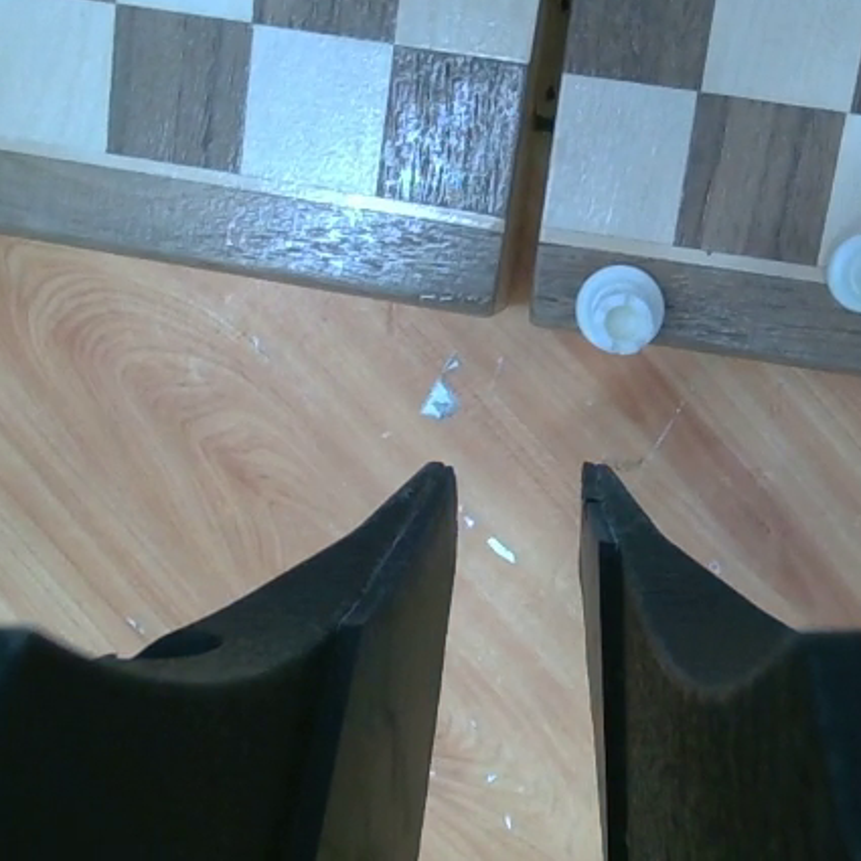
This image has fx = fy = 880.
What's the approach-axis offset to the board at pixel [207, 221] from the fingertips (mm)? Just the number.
63
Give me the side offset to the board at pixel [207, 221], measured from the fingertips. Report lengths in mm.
left: 68
